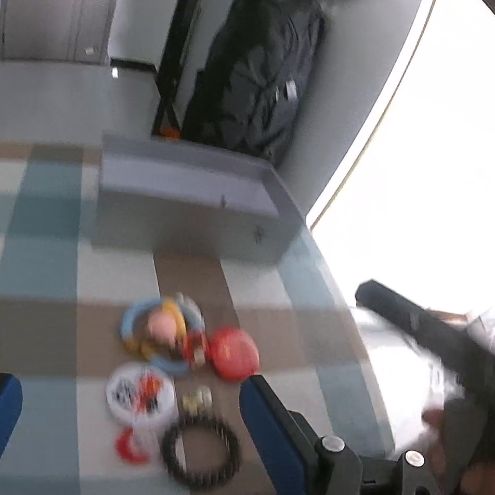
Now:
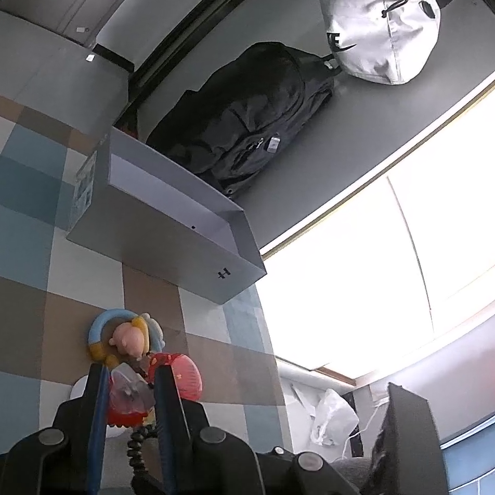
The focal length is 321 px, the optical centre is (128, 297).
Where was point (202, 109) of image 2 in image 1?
[213, 83]
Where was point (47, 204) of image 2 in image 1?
[69, 222]
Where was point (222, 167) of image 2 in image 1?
[254, 131]
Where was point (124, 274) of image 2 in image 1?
[156, 265]
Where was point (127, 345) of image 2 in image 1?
[155, 330]
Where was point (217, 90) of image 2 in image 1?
[219, 59]
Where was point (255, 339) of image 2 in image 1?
[321, 293]
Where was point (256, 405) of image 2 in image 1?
[332, 366]
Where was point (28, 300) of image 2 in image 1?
[59, 311]
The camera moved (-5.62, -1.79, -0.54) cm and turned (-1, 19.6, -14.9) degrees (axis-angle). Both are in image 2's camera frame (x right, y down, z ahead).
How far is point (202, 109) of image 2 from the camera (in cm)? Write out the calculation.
In image 1: (213, 83)
Lens distortion: too large to triangulate
Depth ≈ 53.9 cm
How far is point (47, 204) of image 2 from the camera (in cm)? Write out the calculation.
In image 1: (69, 222)
Lens distortion: too large to triangulate
Depth ≈ 25.2 cm
